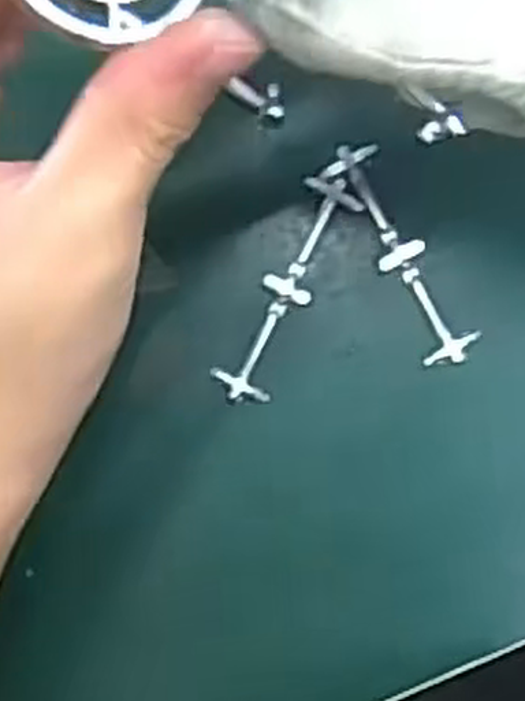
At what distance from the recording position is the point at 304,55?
0.658 feet

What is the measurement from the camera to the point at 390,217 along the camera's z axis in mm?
327

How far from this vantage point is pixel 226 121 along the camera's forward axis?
1.072 feet

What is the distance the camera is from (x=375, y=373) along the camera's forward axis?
1.091 feet

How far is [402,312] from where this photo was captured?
12.87 inches

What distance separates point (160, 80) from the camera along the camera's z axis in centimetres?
20.3

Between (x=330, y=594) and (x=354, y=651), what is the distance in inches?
0.78

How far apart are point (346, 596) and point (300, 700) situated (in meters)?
0.036

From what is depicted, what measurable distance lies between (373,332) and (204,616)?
104 millimetres

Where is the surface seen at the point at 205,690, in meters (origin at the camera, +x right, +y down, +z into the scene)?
(-0.017, 0.107, 0.339)

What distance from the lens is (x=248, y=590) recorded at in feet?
1.120

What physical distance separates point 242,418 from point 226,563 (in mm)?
47

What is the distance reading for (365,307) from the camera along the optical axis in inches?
12.93

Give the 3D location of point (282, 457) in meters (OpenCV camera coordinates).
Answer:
(0.007, 0.034, 0.337)

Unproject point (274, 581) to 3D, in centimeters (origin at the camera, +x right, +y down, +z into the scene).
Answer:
(0.4, 7.3, 34.2)

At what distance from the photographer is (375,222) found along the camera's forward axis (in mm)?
327

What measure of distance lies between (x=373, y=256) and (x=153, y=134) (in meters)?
0.131
